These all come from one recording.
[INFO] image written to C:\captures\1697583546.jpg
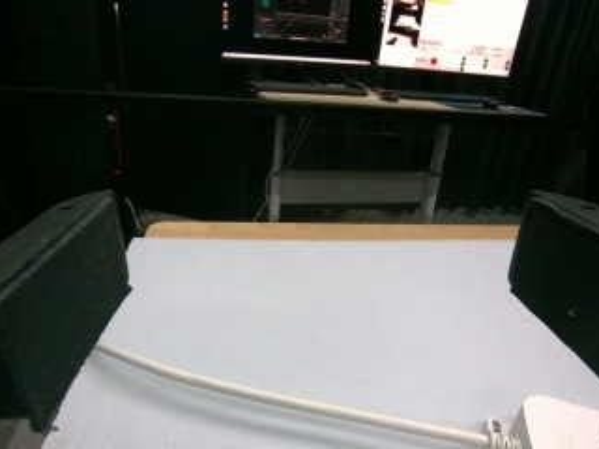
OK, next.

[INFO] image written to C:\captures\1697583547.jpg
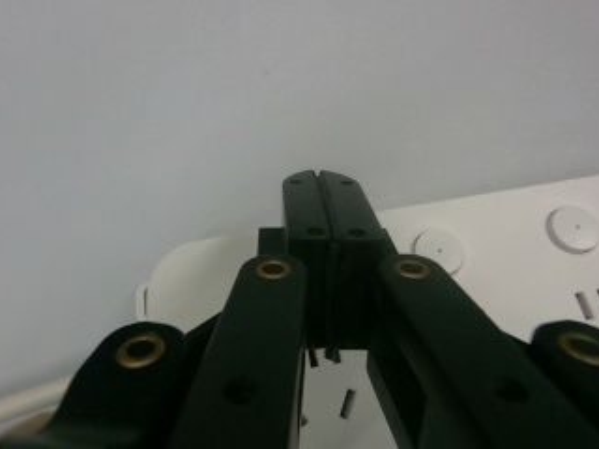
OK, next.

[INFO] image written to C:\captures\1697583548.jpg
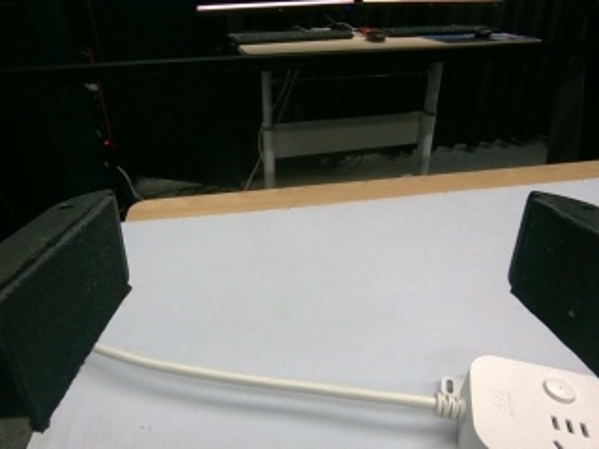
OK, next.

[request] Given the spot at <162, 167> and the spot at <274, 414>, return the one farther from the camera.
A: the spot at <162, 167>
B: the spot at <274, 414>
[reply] A
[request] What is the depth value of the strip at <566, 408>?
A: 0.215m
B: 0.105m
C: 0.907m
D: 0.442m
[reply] A
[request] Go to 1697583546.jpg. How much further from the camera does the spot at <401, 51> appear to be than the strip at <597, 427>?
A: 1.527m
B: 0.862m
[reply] A
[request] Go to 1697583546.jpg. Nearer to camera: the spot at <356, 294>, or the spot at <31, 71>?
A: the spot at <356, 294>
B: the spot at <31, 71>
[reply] A
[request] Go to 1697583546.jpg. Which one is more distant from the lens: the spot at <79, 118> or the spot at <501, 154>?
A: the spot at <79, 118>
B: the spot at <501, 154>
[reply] B
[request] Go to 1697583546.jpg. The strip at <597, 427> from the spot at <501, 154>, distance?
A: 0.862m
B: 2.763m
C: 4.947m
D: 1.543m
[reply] B
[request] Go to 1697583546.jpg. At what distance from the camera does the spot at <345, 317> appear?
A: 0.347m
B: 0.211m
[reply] A
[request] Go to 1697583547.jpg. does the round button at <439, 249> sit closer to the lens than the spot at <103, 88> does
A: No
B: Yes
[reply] B
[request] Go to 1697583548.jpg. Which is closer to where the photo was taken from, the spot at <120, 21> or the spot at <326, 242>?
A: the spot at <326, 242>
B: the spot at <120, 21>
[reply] A
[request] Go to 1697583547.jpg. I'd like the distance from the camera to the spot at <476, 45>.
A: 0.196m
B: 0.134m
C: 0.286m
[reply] A
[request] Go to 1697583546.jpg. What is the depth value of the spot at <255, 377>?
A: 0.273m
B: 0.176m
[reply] A
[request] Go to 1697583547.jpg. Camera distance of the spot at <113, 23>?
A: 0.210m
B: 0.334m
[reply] A
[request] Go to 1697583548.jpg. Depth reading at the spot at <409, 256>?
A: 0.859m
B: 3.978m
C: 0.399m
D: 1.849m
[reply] C
